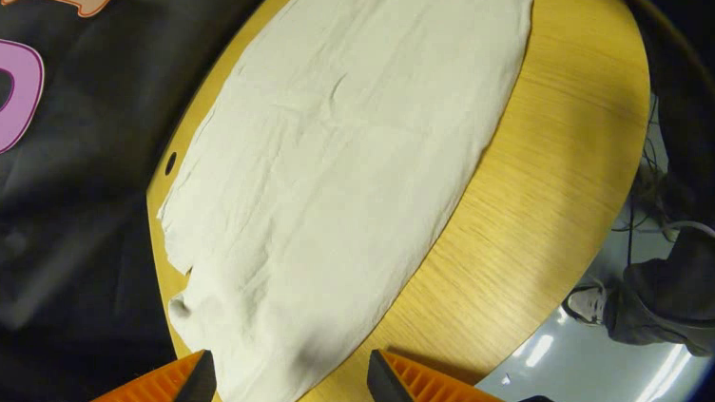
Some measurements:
Q: So how far away from us is the spot at 208,144 in this picture?
A: Looks like 15.4 inches.
Q: Depth-wise, how much farther is the spot at 387,45 than the spot at 495,78?
A: It's 2.4 inches farther away.
Q: How far into the scene is the spot at 231,347, counting from the camera?
A: It's about 8.3 inches away.
Q: Which one is deeper in the image, the spot at 346,86 or the spot at 395,237?
A: The spot at 346,86 is further away.
